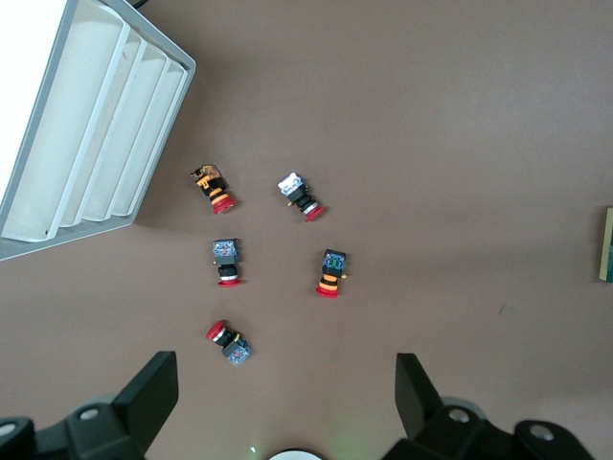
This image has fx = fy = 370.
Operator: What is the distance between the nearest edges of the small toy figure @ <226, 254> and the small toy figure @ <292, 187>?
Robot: 10.6cm.
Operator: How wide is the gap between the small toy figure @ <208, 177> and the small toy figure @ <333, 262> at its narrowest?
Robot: 17.0cm.
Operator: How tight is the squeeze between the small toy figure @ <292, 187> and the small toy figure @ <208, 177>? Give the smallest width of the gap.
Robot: 7.8cm.
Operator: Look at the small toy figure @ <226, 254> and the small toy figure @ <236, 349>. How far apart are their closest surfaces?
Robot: 6.8cm.
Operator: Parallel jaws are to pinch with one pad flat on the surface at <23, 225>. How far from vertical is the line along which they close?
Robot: 84 degrees.
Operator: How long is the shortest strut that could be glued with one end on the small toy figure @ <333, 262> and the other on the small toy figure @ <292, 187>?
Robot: 5.5cm.
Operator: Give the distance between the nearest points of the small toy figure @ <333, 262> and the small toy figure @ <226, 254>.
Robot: 13.0cm.
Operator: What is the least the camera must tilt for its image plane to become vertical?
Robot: 81 degrees.
